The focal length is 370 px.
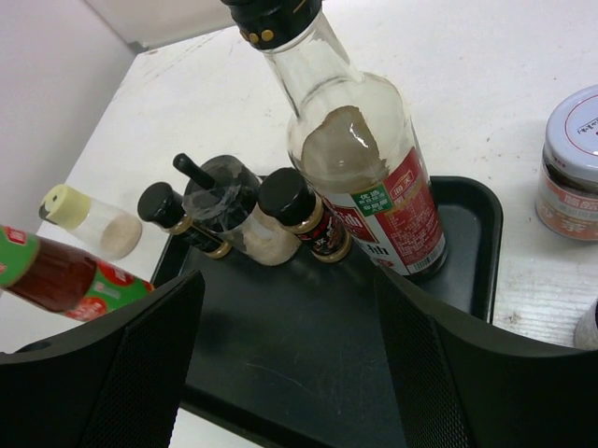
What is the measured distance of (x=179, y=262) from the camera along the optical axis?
0.432 meters

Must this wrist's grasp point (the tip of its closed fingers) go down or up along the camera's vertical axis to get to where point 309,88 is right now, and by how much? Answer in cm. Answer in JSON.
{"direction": "up", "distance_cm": 7.7}

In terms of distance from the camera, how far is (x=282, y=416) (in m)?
0.303

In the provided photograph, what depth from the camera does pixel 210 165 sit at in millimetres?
312

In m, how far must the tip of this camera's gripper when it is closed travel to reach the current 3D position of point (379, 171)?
0.068

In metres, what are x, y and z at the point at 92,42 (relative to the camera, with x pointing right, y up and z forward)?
(-0.436, 0.387, 0.759)

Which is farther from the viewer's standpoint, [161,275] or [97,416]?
[161,275]

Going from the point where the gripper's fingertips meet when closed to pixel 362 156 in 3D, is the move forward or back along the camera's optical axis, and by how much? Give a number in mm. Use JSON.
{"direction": "forward", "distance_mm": 21}

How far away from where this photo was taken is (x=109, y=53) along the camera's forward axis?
79.5cm

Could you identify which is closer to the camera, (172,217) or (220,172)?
(220,172)

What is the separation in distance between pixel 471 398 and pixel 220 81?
0.593 m

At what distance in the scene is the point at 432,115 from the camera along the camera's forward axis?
0.368m

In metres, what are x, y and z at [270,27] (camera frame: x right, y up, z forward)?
(-0.010, 0.068, 0.124)

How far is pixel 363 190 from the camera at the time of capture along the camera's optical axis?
18.3 centimetres

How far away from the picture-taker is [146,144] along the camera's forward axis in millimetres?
594

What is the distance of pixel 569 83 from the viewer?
12.53 inches

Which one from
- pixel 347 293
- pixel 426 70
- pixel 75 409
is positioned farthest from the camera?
pixel 426 70

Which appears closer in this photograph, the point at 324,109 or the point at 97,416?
the point at 97,416

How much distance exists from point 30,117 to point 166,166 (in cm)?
34.8

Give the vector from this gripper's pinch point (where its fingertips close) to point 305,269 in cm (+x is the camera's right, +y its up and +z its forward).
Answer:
(0.9, -2.1, 20.8)

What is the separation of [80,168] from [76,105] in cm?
17.0

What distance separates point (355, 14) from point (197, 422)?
0.524 m

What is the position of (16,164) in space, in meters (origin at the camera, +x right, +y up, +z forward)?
(-0.515, 0.113, 0.657)

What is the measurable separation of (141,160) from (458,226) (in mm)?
485

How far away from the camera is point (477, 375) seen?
63 millimetres

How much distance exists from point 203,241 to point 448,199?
9.49 inches

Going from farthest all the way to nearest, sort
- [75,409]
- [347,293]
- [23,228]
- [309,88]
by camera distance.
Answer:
[23,228]
[347,293]
[309,88]
[75,409]
